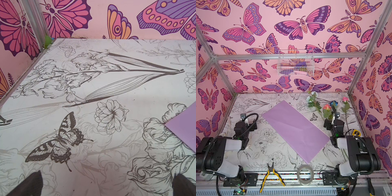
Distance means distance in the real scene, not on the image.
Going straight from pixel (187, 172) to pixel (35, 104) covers 253 mm.
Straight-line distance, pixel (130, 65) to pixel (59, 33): 282 mm.
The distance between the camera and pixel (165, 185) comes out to 147 mm.
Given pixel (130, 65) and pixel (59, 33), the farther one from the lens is pixel (59, 33).
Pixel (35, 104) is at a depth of 256 mm.
